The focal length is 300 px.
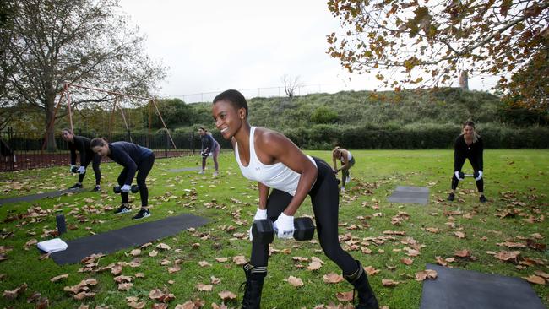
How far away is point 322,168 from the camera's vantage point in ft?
9.45

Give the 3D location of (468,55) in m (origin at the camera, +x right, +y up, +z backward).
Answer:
(4.16, 2.13, -6.45)

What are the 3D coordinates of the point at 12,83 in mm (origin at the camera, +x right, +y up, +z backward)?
(-15379, 4185, -17625)

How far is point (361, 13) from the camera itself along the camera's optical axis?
6.18m

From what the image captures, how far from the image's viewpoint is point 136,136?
77.3ft

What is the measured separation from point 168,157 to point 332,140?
618 inches

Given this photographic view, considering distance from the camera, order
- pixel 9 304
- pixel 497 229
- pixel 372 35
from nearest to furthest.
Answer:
1. pixel 9 304
2. pixel 497 229
3. pixel 372 35

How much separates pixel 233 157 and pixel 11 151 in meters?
11.2

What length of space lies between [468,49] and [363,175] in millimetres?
6906

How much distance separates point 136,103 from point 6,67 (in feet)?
25.3

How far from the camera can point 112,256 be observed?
4.15 metres

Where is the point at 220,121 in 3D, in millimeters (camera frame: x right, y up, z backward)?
(-473, 283, -2611)

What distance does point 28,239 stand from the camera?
492 cm

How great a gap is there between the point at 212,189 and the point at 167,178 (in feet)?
9.76

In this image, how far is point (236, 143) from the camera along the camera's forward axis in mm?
2924

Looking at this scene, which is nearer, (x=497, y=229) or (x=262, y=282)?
(x=262, y=282)

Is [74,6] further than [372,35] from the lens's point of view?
Yes

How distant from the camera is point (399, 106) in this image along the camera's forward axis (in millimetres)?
39000

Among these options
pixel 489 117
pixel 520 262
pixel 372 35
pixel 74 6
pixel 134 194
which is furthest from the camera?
pixel 489 117

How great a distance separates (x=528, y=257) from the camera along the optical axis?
4020mm

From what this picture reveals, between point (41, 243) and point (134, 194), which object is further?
point (134, 194)

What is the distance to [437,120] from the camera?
35281 mm

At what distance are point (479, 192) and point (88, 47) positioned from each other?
77.8ft
